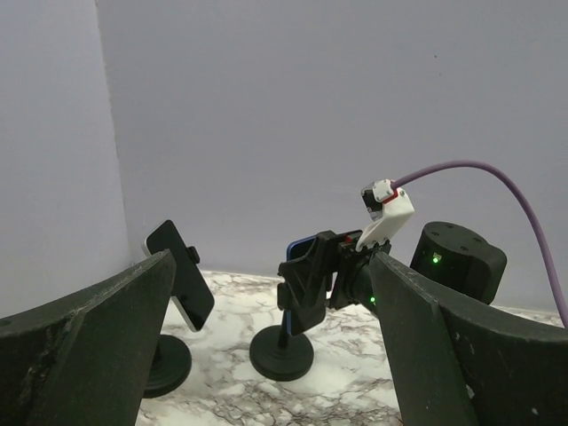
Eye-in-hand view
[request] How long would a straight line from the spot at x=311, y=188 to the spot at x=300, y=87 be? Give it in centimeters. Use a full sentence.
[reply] The spot at x=300, y=87 lies at a distance from the spot at x=311, y=188 of about 19.6 centimeters.
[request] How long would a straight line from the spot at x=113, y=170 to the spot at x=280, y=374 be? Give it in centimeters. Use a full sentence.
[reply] The spot at x=280, y=374 lies at a distance from the spot at x=113, y=170 of about 49.7 centimeters.
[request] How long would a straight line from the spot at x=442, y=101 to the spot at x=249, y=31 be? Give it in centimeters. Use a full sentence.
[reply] The spot at x=249, y=31 lies at a distance from the spot at x=442, y=101 of about 35.7 centimeters.
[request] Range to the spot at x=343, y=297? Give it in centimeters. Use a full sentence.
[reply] The spot at x=343, y=297 sits 39.8 centimeters from the camera.
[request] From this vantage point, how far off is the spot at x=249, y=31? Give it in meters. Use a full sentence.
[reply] Relative to the camera, the spot at x=249, y=31 sits at a depth of 0.583 meters.
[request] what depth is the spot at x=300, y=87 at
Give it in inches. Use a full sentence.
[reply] From where the picture was taken, the spot at x=300, y=87 is about 24.4 inches away.
